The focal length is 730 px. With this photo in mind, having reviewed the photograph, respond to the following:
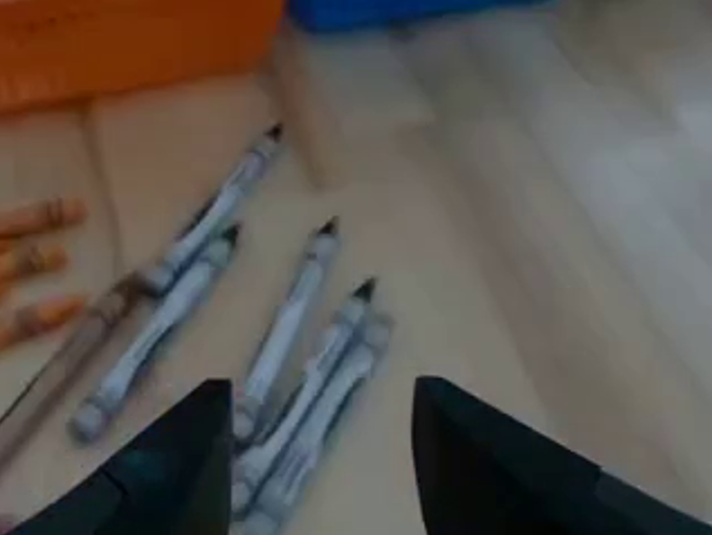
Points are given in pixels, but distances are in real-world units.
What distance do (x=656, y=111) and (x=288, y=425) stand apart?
0.217 m

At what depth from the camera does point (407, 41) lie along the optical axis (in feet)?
1.094

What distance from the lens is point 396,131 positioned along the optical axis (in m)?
0.298

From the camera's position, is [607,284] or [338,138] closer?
[607,284]

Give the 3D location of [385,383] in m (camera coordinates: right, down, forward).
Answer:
(0.008, 0.036, 0.228)

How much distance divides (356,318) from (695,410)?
0.108 m

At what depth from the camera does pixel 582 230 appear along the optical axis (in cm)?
28.0

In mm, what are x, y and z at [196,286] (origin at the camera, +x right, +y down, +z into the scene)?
(-52, 6, 232)

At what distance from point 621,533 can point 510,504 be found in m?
0.012

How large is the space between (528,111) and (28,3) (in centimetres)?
20.0

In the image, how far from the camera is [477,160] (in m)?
0.294

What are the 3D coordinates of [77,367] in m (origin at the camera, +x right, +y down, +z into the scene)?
(-0.086, 0.031, 0.213)

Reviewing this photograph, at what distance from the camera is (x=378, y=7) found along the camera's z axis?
0.320m

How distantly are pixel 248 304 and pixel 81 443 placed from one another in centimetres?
6.9

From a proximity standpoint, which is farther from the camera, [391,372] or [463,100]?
[463,100]

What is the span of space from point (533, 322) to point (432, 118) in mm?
100

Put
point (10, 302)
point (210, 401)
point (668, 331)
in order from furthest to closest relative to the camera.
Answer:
point (668, 331) > point (10, 302) > point (210, 401)

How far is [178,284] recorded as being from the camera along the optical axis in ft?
0.761

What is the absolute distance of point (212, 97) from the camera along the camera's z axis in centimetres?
29.5

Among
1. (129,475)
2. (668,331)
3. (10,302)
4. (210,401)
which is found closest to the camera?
(129,475)

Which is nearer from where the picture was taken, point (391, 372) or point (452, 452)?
point (452, 452)

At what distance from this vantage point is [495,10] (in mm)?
356

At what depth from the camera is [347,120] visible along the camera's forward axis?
0.975 ft
